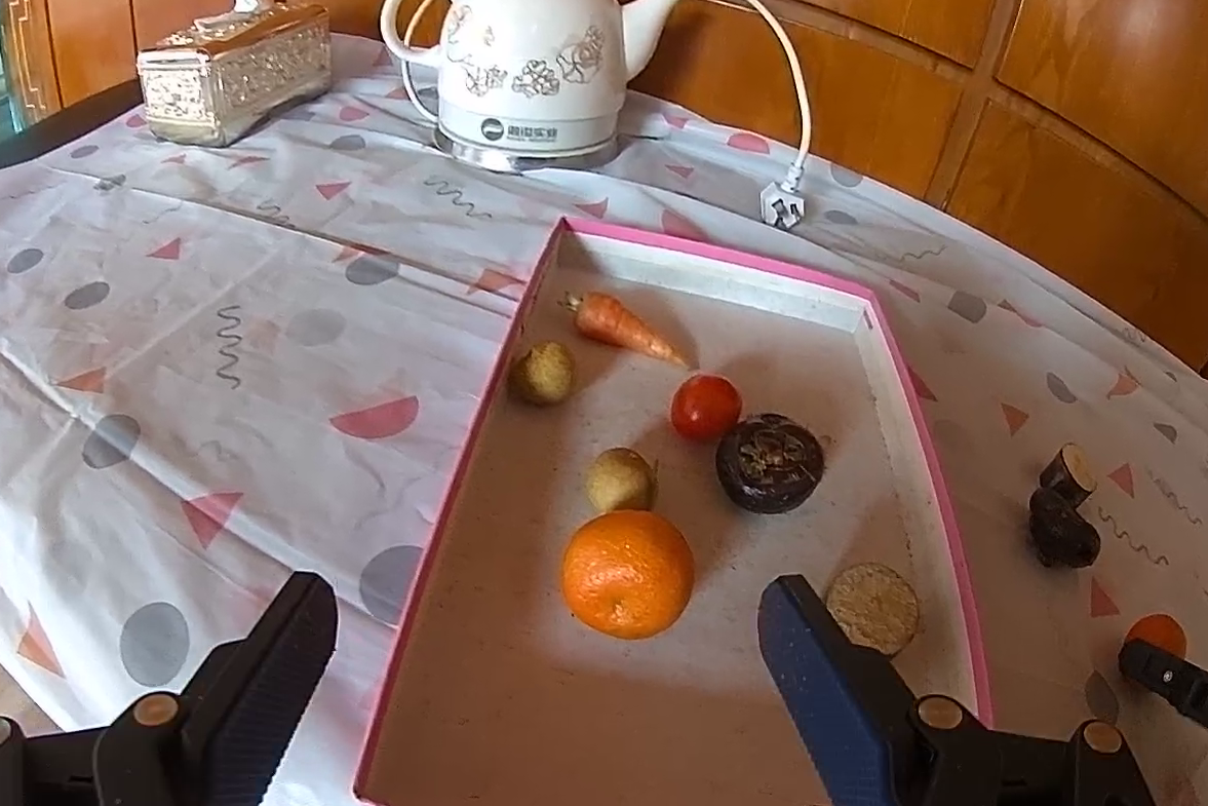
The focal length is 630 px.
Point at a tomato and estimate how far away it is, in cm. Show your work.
Position in the image: (704, 409)
Edge pixels: (678, 434), (730, 382)
Apparent span = √((730 − 678)² + (434 − 382)²) = 74 px
Actual span ≈ 3.0 cm
Depth = focal length × actual span ÷ apparent span = 630 × 3.0 ÷ 74 = 25.5 cm
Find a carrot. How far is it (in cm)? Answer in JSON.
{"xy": [624, 328], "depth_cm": 29.1}
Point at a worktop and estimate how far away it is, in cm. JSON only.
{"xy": [162, 350], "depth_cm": 27.4}
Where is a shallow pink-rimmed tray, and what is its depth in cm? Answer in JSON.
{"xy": [446, 512], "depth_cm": 19.4}
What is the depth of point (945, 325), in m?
0.36
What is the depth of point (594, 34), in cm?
39.0
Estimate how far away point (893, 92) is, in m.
0.43
